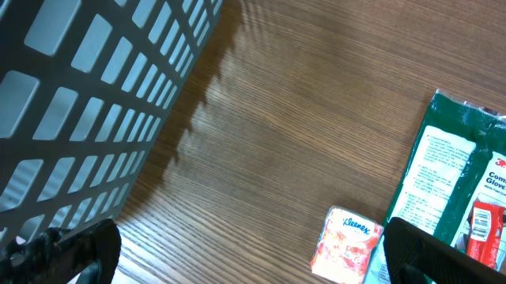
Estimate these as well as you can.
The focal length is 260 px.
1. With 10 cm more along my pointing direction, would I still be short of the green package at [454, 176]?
Yes
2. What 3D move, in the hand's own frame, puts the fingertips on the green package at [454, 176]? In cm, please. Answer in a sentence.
Using the gripper's own axes, the move from the fingertips to the green package at [454, 176] is 21.8 cm right, 8.3 cm down and 16.2 cm forward.
